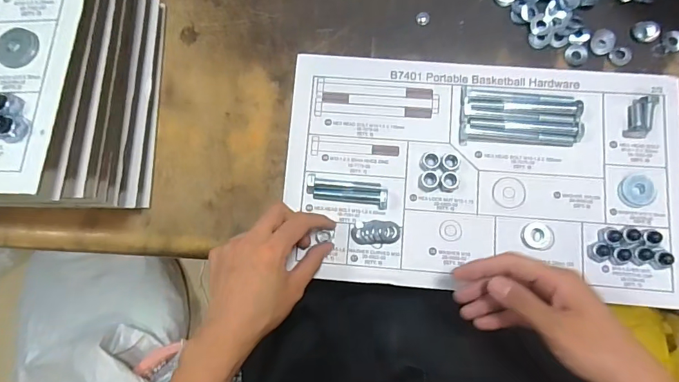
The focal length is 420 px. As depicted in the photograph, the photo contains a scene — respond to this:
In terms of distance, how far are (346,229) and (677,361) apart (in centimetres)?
89.8

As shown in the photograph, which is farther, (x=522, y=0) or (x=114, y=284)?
(x=114, y=284)

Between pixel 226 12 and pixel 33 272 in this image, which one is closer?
pixel 226 12

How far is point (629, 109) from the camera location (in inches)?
15.98

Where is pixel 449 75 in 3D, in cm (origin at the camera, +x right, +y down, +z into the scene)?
(11.3, -11.9, 42.8)

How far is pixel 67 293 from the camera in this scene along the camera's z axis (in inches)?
42.09

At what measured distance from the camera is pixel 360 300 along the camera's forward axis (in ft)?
1.499

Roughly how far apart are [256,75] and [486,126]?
24.5cm

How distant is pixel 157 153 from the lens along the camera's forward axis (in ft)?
1.446

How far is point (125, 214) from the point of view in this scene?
0.436m

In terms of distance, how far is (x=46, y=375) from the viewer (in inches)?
41.52

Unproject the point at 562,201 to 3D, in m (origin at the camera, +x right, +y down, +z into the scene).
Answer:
(0.214, 0.010, 0.400)

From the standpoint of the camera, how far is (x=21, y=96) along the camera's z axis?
0.299 meters

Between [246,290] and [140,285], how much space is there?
0.828 meters

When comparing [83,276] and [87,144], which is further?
[83,276]

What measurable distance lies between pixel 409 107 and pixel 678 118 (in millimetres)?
260

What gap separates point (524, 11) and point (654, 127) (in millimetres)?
170

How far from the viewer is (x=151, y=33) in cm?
43.9

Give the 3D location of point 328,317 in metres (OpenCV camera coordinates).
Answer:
(-0.011, 0.136, 0.454)

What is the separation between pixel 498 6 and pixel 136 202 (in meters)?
0.423

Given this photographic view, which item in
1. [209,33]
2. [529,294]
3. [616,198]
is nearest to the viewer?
[529,294]

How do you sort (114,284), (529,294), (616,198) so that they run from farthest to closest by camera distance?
(114,284) → (616,198) → (529,294)

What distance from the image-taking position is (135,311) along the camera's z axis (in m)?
1.031
